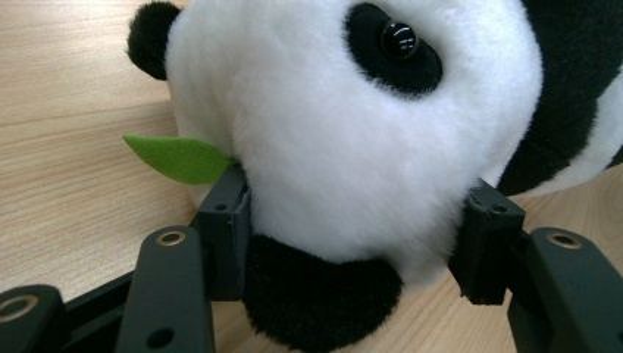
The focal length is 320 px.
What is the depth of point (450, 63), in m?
0.085
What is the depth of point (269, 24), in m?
0.084
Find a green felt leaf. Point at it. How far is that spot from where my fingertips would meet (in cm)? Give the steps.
Where the fingertips would meet: pixel (338, 197), depth: about 11.4 cm
Green felt leaf: pixel (177, 158), depth: about 9.8 cm
Ahead = object depth - fingertip depth = 9.8 - 11.4 = -1.6 cm
Right of the fingertips: about -5.1 cm
Down from the fingertips: about -1.3 cm
Total distance = sqrt(ahead^2 + right^2 + down^2) = sqrt((-1.6)^2 + (-5.1)^2 + (-1.3)^2) = 5.5 cm
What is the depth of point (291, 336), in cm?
8.6
